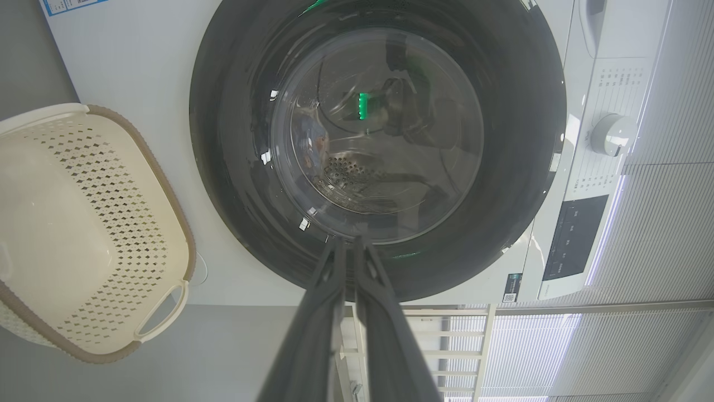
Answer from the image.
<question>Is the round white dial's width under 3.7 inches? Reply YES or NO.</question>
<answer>YES</answer>
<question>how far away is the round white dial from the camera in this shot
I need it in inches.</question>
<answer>14.3</answer>
